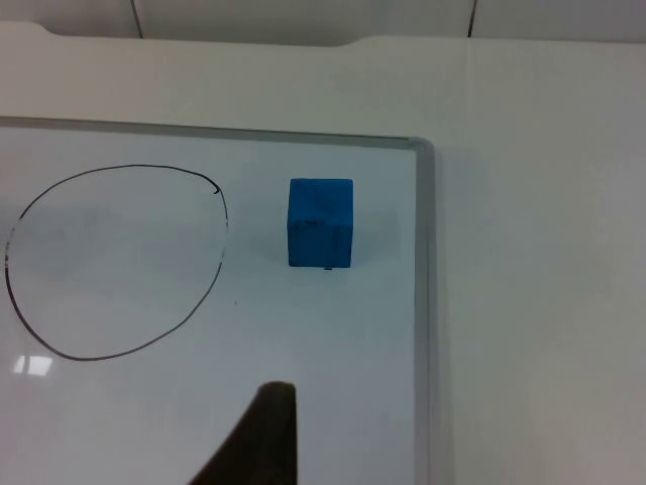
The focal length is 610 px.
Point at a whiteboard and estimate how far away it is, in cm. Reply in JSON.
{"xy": [117, 252], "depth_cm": 50.6}
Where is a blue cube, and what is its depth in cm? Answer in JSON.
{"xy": [319, 212], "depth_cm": 45.8}
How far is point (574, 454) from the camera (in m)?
0.39
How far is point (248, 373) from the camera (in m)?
0.43
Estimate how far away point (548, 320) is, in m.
0.46
